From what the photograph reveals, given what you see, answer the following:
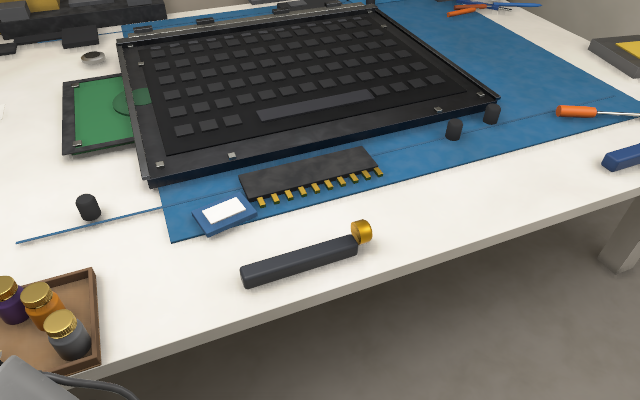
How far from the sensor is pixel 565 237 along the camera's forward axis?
82.04 inches

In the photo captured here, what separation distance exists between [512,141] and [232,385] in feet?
3.931

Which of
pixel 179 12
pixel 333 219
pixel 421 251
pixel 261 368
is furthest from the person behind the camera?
pixel 179 12

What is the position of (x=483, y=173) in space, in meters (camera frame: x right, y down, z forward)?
(0.444, -0.072, 1.237)

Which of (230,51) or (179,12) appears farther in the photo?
(179,12)

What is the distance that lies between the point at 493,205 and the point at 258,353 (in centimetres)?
98.4

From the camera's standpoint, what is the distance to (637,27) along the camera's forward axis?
2248 mm

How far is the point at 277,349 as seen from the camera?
1.651m

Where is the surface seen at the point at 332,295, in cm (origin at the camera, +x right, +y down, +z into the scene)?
(2.6, 20.1, 96.1)

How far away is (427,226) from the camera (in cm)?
108.4

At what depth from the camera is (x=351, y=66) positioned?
1588 millimetres

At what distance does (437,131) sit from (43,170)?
1.116 meters

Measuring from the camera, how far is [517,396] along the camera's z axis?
60.34 inches

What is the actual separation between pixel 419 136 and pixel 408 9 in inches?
41.83

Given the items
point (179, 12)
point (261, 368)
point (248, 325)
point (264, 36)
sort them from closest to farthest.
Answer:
point (248, 325) → point (261, 368) → point (264, 36) → point (179, 12)

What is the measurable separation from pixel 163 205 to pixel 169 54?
2.568ft

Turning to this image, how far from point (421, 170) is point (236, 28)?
1.039m

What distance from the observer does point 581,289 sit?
186.6 centimetres

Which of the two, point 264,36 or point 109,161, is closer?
point 109,161

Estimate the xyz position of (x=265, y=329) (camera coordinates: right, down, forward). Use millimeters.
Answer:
(-205, 487, 1712)

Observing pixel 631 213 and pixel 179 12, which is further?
pixel 179 12

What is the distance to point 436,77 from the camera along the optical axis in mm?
1529

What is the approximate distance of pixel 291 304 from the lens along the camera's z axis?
3.028 ft
